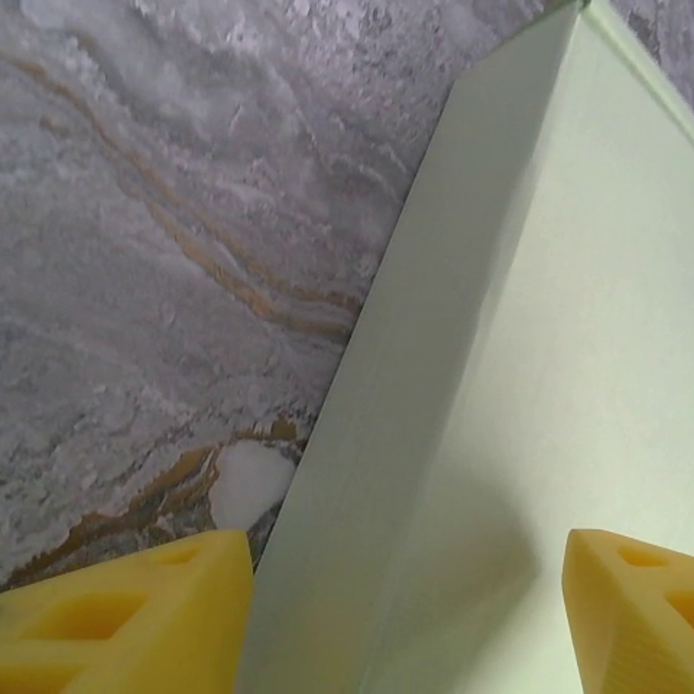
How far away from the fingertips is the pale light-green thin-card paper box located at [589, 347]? 2.0 inches
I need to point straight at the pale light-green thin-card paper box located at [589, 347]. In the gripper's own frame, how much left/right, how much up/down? 1.4 inches right, 1.0 inches up
